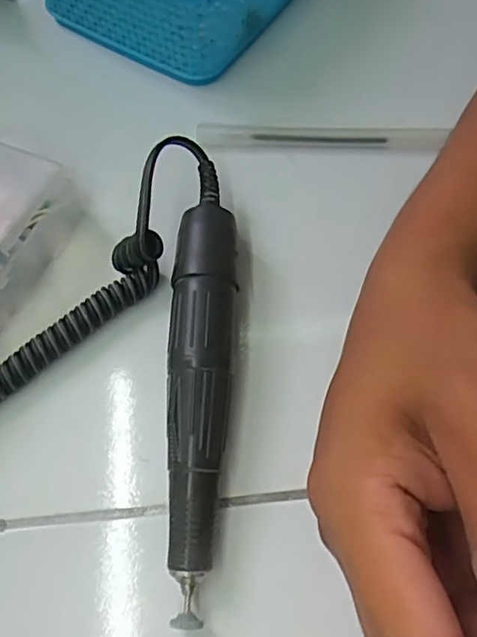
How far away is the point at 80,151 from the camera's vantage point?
0.310m

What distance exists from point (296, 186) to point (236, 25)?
3.88 inches

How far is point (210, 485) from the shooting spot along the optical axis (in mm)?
214

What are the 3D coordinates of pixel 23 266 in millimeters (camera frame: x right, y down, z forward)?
(-98, -24, 258)

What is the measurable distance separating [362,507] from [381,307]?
0.221 feet

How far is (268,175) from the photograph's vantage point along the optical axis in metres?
0.286

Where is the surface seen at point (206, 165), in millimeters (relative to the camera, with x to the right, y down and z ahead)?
(-15, -71, 262)

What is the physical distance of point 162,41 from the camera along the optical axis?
294 millimetres

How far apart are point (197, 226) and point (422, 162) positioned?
125mm

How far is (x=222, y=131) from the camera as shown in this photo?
293 mm

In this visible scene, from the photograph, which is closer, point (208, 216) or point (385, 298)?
point (385, 298)

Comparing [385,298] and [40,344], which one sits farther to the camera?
[40,344]

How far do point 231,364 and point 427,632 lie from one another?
0.124m

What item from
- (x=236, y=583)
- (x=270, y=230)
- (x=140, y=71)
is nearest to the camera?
(x=236, y=583)

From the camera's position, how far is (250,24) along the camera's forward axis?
1.023ft

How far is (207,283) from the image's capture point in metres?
0.233

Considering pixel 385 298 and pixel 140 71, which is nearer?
pixel 385 298

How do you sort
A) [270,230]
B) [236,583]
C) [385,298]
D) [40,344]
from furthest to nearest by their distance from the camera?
[270,230] > [40,344] > [236,583] > [385,298]

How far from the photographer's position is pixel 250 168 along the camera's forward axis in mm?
288

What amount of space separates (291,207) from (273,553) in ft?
0.507

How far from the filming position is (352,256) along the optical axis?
0.894 ft

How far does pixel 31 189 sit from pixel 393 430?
178 mm

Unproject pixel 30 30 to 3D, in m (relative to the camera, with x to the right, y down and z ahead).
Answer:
(-0.130, -0.179, 0.341)
